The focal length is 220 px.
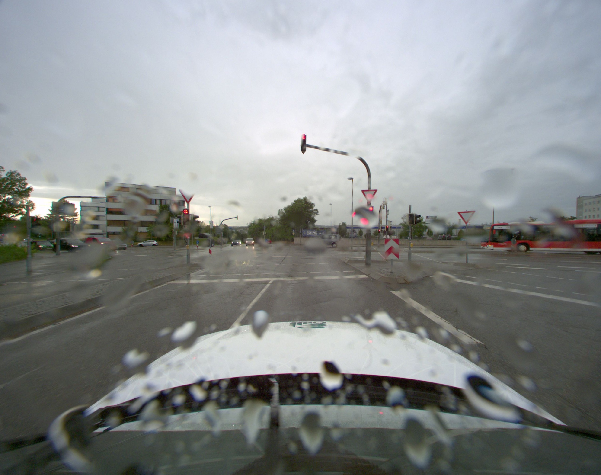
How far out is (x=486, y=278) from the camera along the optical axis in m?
8.44

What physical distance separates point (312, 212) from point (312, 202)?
179 inches

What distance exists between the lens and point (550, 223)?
21649mm

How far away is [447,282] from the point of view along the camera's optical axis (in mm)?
7542

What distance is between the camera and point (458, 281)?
7748mm

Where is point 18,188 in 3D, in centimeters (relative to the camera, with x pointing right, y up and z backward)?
(-4304, 709, -3380)

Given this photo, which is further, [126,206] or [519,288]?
[126,206]

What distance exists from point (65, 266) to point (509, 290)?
20917mm

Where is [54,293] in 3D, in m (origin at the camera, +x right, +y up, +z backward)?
(-7.44, -1.68, -6.70)

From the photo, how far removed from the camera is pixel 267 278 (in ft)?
27.1

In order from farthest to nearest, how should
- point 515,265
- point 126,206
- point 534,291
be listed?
point 126,206, point 515,265, point 534,291

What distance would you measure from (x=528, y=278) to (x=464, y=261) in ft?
18.8

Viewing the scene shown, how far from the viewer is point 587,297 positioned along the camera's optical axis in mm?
6010

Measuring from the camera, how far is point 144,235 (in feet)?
210

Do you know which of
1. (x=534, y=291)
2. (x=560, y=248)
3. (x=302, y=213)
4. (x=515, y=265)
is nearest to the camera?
(x=534, y=291)

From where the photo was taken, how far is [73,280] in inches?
354

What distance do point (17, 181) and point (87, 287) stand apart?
43542 millimetres

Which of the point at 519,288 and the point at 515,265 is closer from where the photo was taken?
the point at 519,288

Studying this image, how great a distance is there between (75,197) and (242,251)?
17663mm

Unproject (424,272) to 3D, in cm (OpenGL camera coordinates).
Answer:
(431, -130, -811)

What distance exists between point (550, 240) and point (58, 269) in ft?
125

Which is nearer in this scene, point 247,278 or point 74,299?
point 74,299

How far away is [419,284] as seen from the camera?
7419 millimetres
